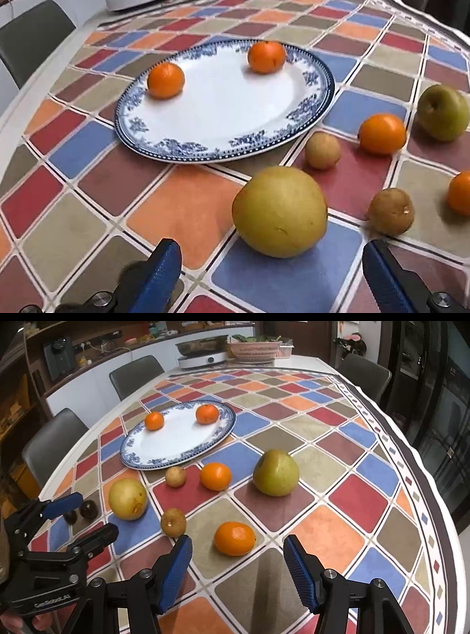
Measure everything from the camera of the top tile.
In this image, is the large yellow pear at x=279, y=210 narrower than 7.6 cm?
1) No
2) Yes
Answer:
2)
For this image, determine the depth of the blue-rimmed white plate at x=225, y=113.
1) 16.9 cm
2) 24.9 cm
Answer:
2)
